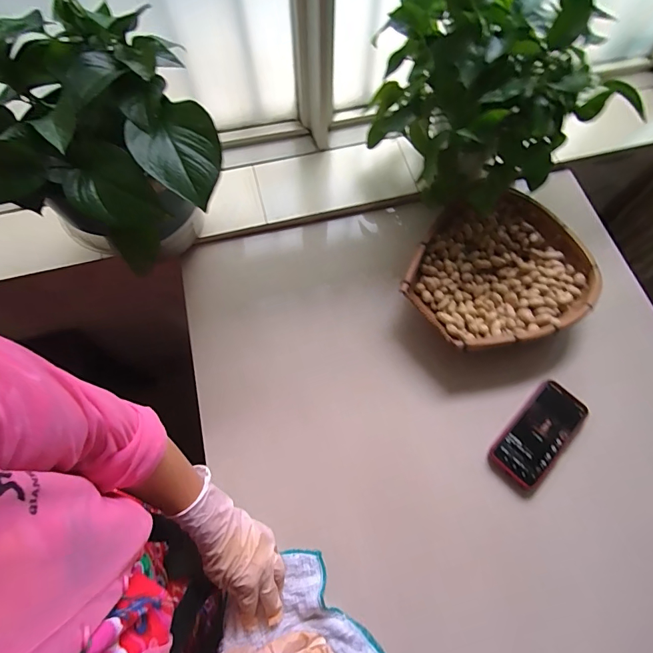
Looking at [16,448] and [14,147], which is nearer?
[16,448]

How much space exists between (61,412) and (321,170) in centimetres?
67.1

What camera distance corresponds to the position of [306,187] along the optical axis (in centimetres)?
79.7

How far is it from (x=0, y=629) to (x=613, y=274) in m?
0.995

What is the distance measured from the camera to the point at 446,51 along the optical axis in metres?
0.558

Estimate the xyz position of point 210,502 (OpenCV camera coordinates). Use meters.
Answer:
(-0.130, 0.199, 0.430)

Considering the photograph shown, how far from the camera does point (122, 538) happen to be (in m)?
0.289

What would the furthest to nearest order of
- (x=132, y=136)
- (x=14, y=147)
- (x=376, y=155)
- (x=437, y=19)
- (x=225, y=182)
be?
1. (x=376, y=155)
2. (x=225, y=182)
3. (x=437, y=19)
4. (x=132, y=136)
5. (x=14, y=147)

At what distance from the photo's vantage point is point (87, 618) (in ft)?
0.747

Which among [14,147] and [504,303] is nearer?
[14,147]

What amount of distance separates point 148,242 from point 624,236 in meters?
1.184

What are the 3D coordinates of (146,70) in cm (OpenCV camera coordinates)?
(-20.6, -29.2, 43.5)

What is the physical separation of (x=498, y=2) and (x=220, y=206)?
564 millimetres

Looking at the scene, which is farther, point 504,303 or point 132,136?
point 504,303

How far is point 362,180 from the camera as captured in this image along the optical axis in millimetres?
831

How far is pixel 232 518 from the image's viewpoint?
17.78 inches

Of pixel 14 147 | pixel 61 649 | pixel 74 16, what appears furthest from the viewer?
pixel 74 16

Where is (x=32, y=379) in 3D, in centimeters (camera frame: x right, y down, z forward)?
(-18.8, 3.4, 24.3)

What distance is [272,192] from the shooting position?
0.783 m

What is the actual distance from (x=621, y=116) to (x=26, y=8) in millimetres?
1175

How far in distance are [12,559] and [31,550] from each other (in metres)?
0.012

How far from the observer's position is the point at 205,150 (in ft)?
1.378

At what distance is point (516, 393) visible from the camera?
607 mm
